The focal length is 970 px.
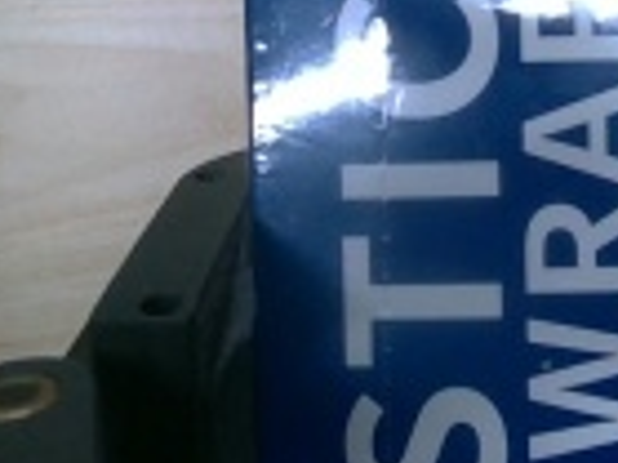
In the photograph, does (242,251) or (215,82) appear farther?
(215,82)

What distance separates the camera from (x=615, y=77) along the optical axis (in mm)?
81

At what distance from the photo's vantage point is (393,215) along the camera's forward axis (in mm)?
84

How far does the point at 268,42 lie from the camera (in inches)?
3.34

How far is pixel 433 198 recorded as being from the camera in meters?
0.083

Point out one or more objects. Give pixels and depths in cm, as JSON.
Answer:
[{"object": "box", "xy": [504, 162], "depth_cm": 8.2}]

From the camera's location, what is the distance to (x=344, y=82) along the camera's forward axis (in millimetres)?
84

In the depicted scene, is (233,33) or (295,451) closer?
(295,451)

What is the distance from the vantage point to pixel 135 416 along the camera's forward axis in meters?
0.075

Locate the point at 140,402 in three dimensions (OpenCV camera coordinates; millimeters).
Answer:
(-12, 13, 74)

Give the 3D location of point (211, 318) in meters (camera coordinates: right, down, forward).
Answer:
(-0.007, 0.007, 0.077)

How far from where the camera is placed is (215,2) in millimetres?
241

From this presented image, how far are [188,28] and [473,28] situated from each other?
0.555 ft

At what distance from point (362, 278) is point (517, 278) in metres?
0.013

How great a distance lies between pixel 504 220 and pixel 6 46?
0.188 metres

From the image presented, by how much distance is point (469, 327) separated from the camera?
83mm

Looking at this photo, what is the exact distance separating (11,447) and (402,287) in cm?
3.4
